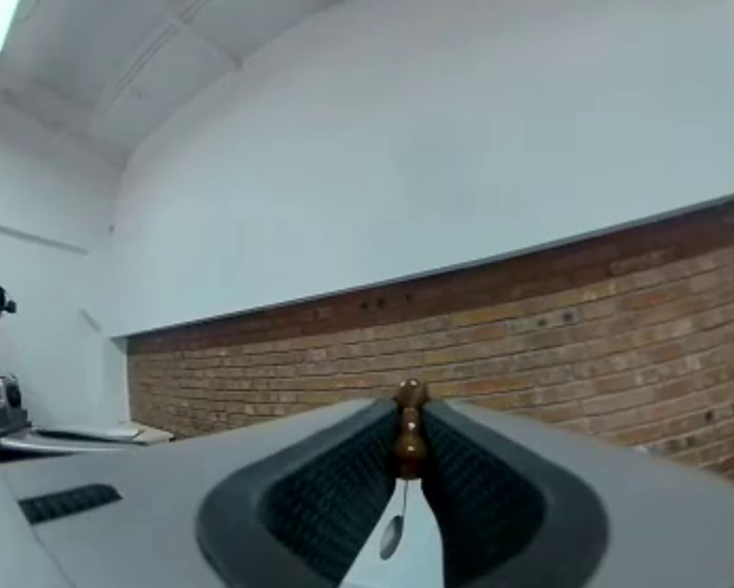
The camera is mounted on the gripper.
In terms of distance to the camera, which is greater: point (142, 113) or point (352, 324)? point (142, 113)
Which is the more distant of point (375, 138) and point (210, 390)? point (210, 390)
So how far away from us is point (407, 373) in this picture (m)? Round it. 1.1 m
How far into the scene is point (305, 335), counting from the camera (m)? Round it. 1.4 m
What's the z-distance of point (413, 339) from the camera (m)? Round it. 1.1 m
